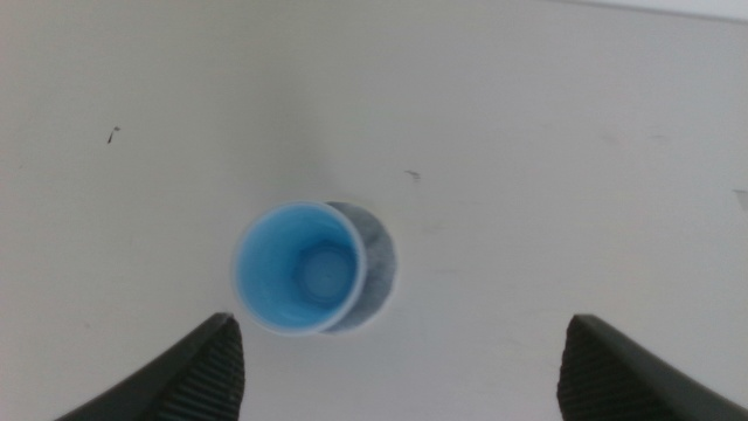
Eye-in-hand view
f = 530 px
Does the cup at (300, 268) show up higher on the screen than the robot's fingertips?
Yes.
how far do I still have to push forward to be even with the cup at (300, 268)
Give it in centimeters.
Looks like 22.3 centimeters.
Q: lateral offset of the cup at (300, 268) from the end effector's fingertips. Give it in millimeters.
Probably 57 millimeters to the left.
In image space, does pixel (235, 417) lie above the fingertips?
No.
